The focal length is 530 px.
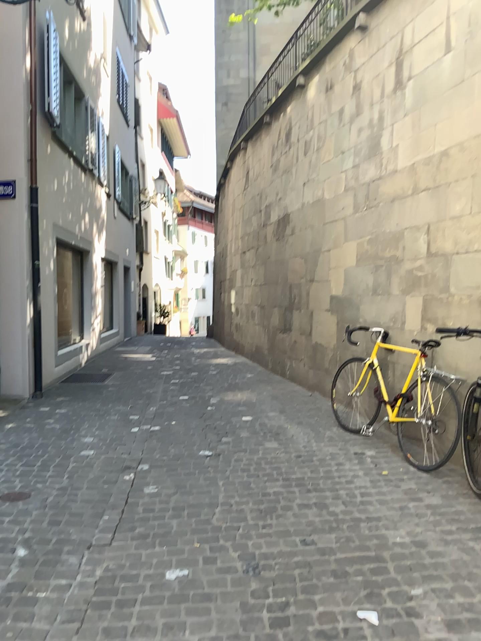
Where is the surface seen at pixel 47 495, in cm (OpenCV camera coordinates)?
(-123, 112, 338)

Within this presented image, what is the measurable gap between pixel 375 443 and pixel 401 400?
0.43 m

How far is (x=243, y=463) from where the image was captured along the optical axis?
159 inches

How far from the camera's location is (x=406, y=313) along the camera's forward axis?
453 cm

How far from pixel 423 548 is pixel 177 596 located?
48.9 inches

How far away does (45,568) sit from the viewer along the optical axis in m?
2.53

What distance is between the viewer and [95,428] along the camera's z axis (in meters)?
4.98

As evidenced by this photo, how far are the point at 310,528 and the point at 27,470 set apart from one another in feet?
6.88

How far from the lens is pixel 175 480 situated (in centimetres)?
370

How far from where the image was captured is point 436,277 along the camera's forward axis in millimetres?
4109

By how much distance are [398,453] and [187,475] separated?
5.34 feet

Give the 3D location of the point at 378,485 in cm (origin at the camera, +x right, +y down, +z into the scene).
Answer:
(90, 110, 350)

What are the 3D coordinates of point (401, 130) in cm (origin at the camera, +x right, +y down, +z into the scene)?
(142, -168, 476)

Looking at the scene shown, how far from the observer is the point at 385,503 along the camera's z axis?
323 cm

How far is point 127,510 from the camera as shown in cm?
320

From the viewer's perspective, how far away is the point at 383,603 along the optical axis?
7.29 ft

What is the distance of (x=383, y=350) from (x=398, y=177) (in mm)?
1545

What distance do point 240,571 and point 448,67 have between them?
3.86m
